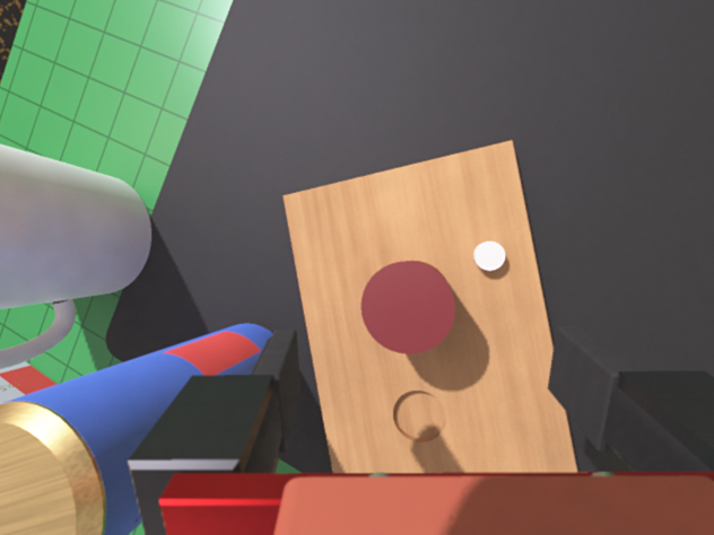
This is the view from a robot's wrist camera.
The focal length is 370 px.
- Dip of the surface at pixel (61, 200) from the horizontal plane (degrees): 88 degrees
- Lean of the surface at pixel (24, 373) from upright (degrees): 0 degrees
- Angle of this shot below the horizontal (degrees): 78 degrees
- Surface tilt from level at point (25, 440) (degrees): 0 degrees
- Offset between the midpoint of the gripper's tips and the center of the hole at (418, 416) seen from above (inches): 2 inches
